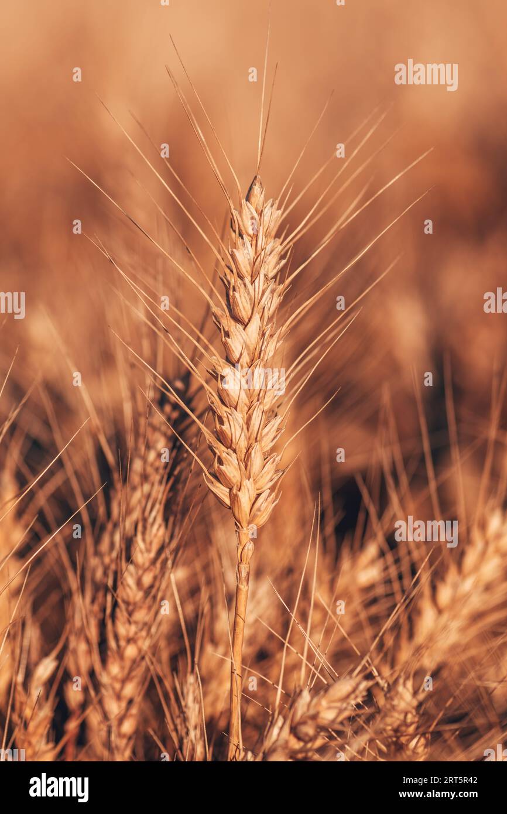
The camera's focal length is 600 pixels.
the out-of-focus wheat ear located at (141, 574) camera depth - 16.4 centimetres
depth diff the point at (12, 185) - the point at (105, 597) - 5.3 centimetres
real distance the point at (12, 185) to the out-of-focus wheat ear located at (141, 574) - 15.3 centimetres
the point at (489, 305) camera depth - 22.1 centimetres
the point at (110, 151) depth from viewpoint - 21.9 centimetres
